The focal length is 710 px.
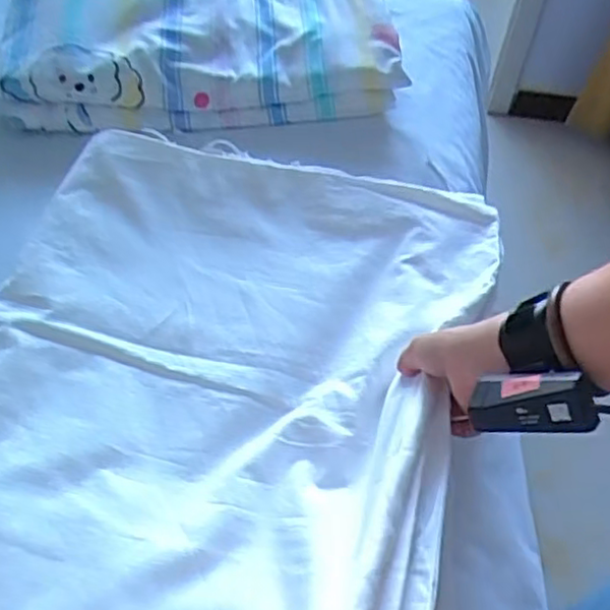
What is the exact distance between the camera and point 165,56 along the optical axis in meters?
0.841

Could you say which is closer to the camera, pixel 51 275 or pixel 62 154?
pixel 51 275

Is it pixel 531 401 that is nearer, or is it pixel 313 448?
pixel 531 401

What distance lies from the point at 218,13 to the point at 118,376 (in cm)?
50.0

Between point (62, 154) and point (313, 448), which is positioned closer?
point (313, 448)

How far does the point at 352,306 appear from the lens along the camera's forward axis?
68.3 cm

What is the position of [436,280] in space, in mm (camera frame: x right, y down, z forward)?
(128, -24, 689)

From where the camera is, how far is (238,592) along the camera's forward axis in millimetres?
505

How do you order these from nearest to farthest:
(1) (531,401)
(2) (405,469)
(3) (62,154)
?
(1) (531,401) < (2) (405,469) < (3) (62,154)

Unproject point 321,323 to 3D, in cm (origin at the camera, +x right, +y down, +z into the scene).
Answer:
(1.6, 1.8, 66.9)

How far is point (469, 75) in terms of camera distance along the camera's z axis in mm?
1003

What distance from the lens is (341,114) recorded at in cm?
85.2

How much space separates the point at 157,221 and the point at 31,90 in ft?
0.777

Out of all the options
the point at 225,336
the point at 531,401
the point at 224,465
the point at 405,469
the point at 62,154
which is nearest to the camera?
the point at 531,401

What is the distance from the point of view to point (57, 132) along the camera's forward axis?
0.832 meters

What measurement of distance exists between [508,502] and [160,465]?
11.73 inches

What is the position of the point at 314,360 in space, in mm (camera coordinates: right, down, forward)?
(9, 50, 644)

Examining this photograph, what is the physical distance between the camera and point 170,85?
32.86 inches

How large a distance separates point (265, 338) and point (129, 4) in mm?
515

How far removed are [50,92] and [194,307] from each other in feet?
1.103

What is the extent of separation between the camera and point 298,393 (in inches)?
24.63

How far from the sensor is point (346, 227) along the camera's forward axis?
74.1cm

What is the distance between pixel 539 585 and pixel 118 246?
0.488m
